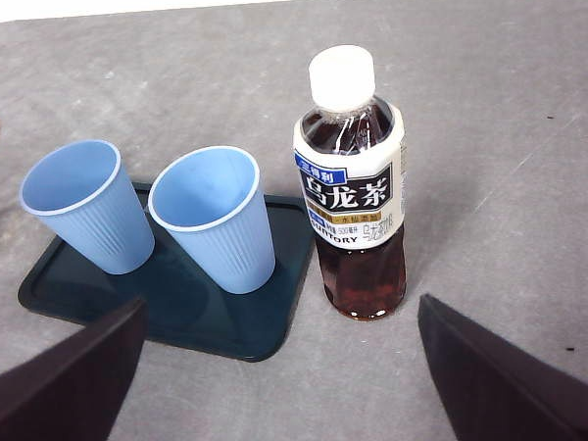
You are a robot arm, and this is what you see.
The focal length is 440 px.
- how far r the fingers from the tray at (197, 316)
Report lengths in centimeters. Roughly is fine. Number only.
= 27
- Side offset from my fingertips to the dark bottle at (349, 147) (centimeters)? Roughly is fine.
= 3 to the right
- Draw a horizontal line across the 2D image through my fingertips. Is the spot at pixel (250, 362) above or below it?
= below
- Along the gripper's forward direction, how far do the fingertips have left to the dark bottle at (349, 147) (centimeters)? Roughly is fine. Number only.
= 11
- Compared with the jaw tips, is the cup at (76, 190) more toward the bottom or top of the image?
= top
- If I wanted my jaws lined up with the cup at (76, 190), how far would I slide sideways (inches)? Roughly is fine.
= 7 to the left
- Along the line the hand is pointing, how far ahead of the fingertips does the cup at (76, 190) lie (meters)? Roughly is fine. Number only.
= 0.27
